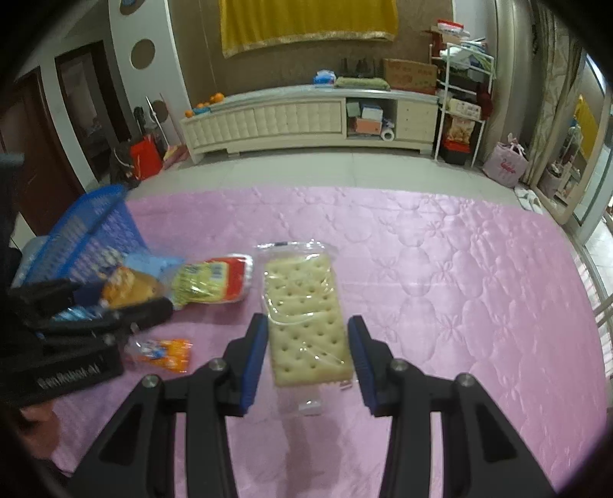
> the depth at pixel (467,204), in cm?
About 30.7 centimetres
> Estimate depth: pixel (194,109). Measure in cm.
About 122.5 centimetres
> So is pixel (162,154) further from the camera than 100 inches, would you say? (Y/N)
N
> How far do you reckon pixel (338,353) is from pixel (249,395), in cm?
About 5.6 centimetres
